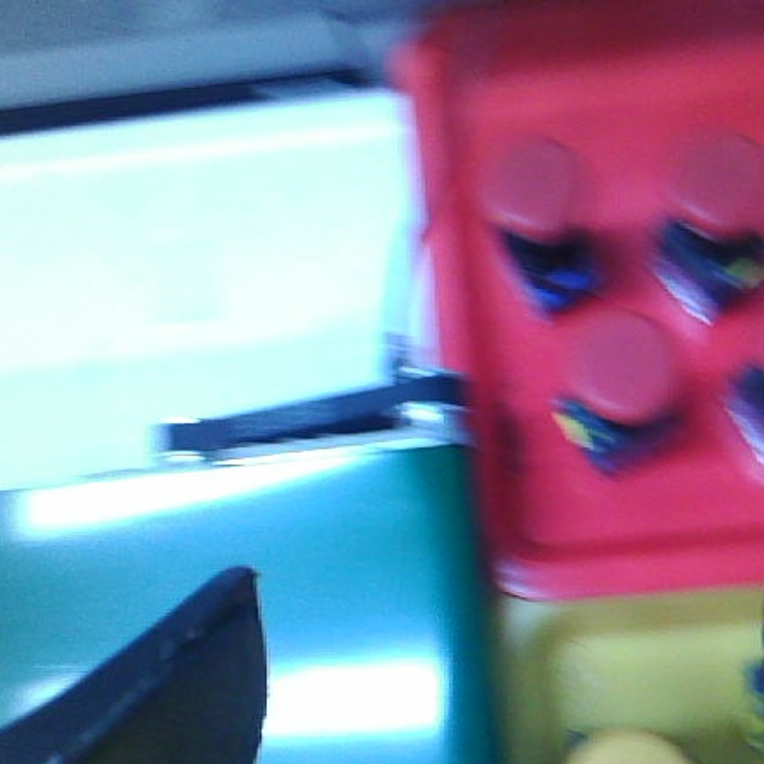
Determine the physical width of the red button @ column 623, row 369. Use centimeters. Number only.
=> 3.6
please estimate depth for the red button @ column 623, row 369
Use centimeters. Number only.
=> 27.3
